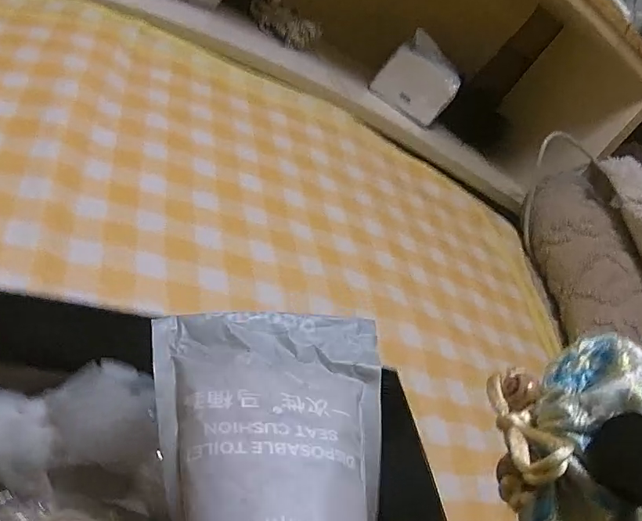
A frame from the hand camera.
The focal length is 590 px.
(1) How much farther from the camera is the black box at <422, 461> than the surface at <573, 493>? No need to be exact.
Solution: 133mm
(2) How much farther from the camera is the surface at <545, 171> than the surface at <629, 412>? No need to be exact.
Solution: 670mm
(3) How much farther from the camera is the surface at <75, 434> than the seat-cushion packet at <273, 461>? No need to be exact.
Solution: 85mm
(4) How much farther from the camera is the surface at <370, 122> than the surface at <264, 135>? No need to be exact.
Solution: 154mm
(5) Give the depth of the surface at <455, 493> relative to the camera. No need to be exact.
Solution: 345mm
